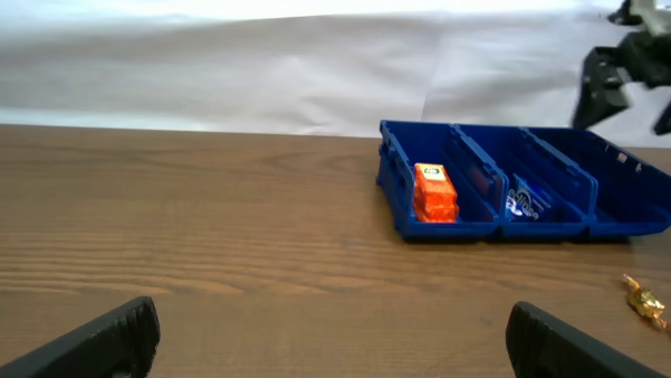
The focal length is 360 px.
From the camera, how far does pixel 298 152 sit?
565 mm

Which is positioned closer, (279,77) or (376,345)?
(376,345)

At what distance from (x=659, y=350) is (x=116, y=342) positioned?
1.310ft

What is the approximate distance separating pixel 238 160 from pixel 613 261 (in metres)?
0.478

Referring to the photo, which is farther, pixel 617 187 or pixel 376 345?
pixel 617 187

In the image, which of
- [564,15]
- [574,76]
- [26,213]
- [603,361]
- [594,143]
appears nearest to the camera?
[603,361]

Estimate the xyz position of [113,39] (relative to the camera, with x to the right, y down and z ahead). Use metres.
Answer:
(-0.328, -0.220, 0.519)

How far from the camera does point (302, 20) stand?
0.526 meters

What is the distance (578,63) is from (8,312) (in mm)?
791

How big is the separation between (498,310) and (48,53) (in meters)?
0.681

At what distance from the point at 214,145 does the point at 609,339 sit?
1.724 ft

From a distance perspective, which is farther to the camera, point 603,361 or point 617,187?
point 617,187

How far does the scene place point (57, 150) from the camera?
0.508 meters

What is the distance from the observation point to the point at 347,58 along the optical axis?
560mm

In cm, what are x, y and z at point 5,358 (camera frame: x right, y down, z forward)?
(-23.5, 12.0, 24.8)

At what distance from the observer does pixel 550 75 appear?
60.3 cm

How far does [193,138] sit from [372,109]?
29.7 cm

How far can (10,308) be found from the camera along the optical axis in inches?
11.12

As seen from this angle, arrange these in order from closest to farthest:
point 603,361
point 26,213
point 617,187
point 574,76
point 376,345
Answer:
point 603,361, point 376,345, point 26,213, point 617,187, point 574,76

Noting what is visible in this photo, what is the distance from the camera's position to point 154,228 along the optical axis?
14.99 inches

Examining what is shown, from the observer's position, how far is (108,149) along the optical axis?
0.524 m

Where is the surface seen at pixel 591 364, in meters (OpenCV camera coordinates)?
(0.046, 0.031, 0.065)

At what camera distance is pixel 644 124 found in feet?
2.214
